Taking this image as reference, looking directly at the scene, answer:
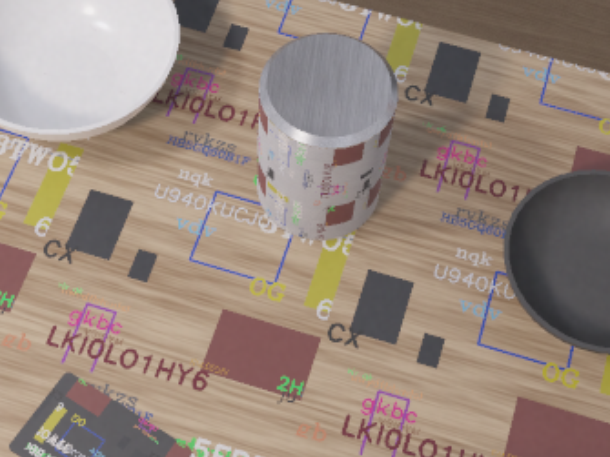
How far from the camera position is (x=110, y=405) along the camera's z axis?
0.67m

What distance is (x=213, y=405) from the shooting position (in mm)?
675

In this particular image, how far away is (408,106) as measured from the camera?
2.546 ft

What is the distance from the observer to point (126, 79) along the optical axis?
2.527 ft

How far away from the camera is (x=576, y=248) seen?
728mm

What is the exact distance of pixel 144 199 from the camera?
735mm

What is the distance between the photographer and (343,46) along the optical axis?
65.9 cm

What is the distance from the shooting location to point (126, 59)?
0.78m

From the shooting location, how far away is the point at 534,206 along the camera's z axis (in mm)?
720
